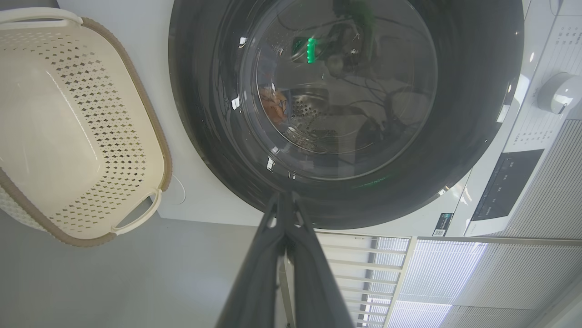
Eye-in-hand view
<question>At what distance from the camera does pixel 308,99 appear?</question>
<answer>36.3 cm</answer>
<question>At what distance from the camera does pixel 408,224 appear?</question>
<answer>45.0 cm</answer>
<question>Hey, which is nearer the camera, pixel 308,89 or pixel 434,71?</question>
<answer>pixel 434,71</answer>
